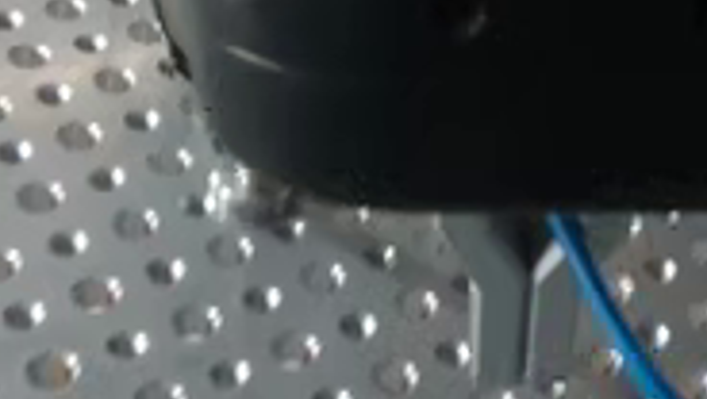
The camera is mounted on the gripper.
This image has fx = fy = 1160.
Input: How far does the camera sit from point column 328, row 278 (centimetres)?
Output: around 24.3cm
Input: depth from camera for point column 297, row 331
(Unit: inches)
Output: around 9.1in
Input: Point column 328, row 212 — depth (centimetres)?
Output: around 25.4cm
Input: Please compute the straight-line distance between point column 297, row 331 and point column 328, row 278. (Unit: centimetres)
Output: around 1.7cm
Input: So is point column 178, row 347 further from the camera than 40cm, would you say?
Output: no
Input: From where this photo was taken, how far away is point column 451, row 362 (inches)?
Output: around 9.1in
